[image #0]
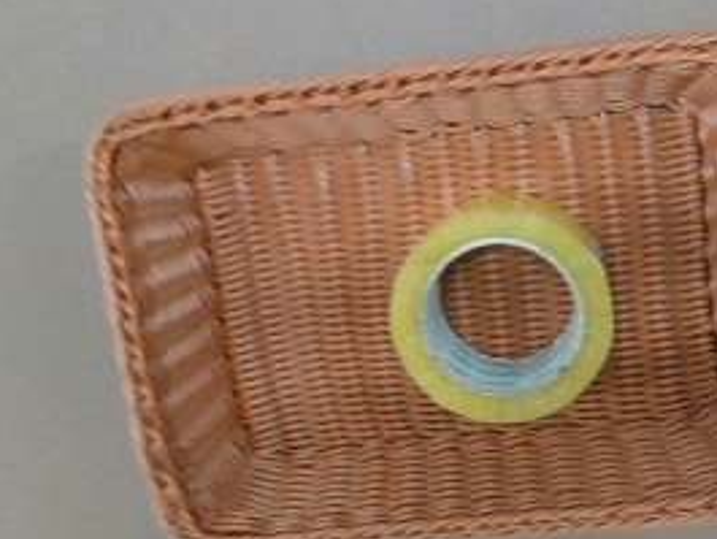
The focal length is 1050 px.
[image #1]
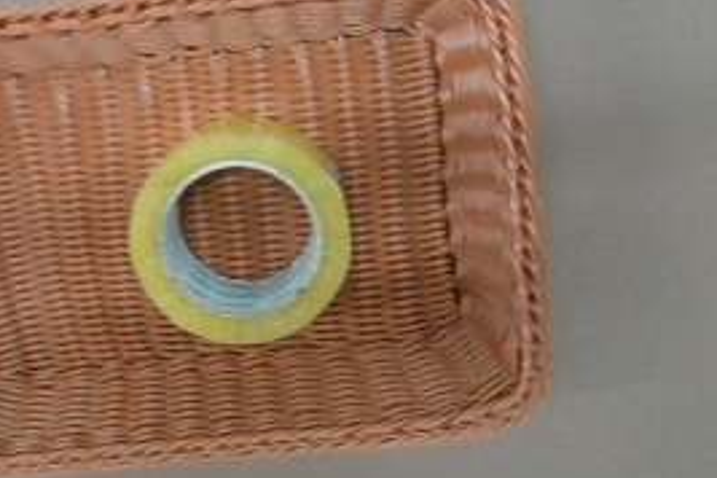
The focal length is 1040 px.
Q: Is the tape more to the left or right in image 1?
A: Left.
